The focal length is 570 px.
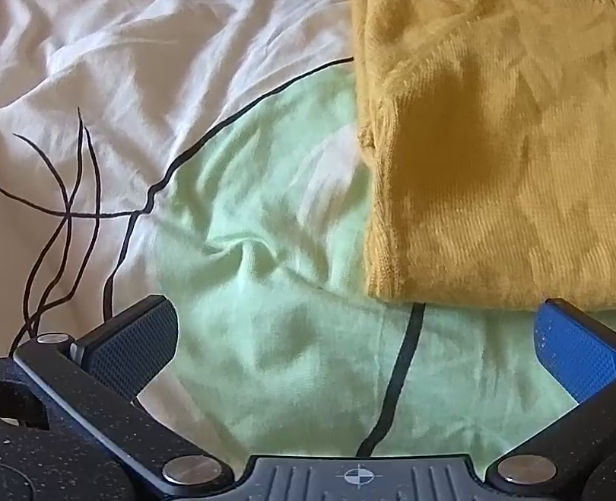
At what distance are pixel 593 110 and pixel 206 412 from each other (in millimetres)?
194

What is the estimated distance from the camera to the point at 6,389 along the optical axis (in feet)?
0.290

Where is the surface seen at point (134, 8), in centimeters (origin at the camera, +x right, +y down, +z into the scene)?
(-11.3, -14.9, 32.3)

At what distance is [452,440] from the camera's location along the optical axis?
0.592ft

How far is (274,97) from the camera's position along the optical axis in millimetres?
271

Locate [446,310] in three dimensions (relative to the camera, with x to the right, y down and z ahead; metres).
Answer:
(0.049, 0.022, 0.196)

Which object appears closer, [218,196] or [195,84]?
[218,196]

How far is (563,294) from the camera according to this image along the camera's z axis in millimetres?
175

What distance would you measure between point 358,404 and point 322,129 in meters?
0.128

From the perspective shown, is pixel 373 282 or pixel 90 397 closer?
pixel 90 397

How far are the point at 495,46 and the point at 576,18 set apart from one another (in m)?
0.055

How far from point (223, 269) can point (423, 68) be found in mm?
115

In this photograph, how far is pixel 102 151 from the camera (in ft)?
0.828

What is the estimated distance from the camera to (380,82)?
22.4 centimetres

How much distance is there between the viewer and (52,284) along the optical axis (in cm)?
21.9

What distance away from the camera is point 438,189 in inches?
8.08

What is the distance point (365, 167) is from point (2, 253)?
0.519 ft

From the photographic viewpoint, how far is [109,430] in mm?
73

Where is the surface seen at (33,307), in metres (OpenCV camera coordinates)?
(-0.108, 0.025, 0.204)

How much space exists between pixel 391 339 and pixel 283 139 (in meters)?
0.110

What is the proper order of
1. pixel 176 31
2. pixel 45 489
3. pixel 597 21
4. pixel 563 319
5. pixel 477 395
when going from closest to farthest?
1. pixel 45 489
2. pixel 563 319
3. pixel 477 395
4. pixel 597 21
5. pixel 176 31

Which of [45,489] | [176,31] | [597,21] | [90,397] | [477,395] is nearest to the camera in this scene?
[45,489]
